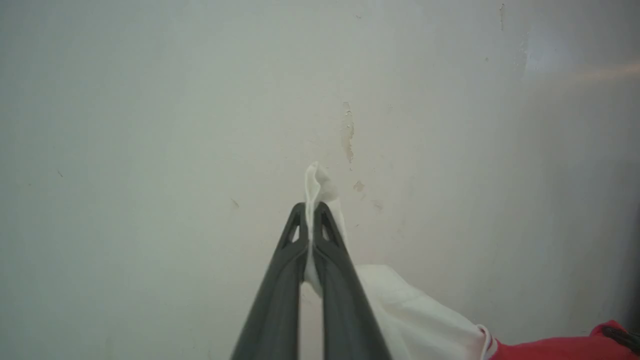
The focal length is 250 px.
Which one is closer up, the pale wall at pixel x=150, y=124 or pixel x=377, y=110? The pale wall at pixel x=150, y=124.
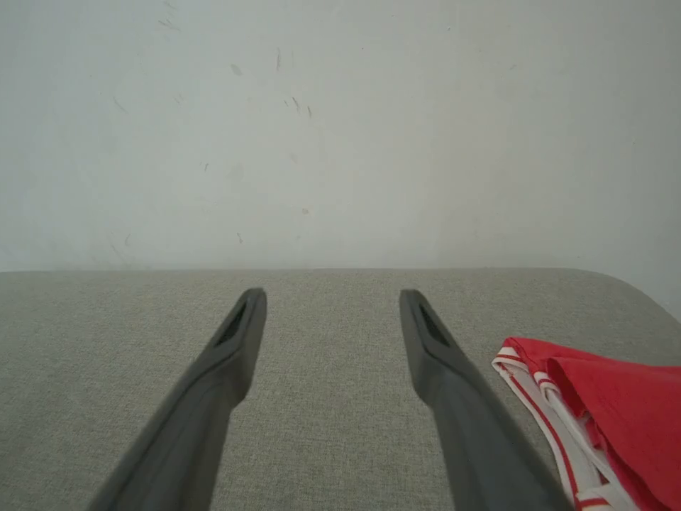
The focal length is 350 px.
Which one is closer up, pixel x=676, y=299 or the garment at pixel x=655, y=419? The garment at pixel x=655, y=419.
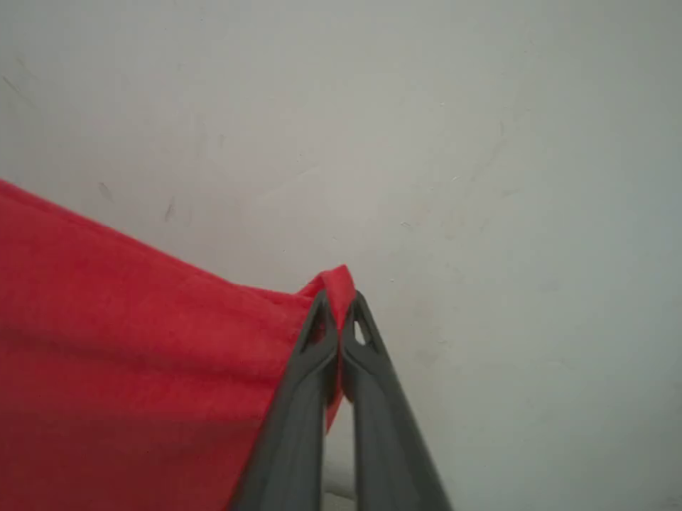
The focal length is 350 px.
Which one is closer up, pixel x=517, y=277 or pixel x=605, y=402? Pixel x=517, y=277.
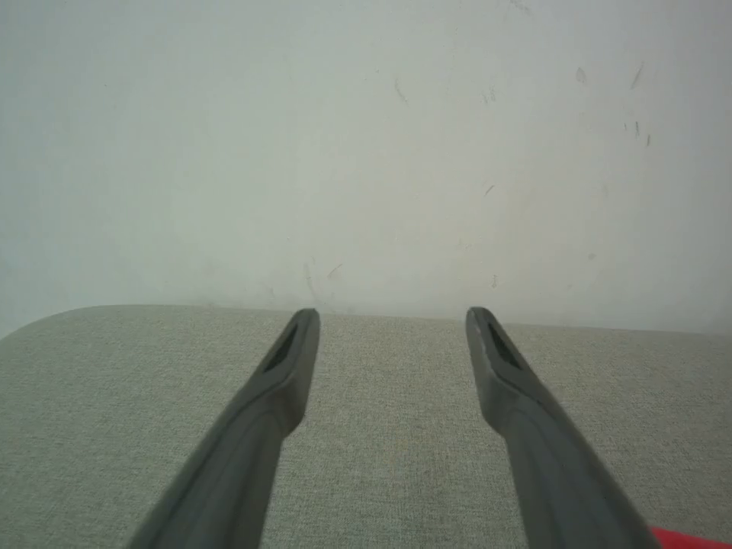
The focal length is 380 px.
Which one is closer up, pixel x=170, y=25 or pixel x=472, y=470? Pixel x=472, y=470.
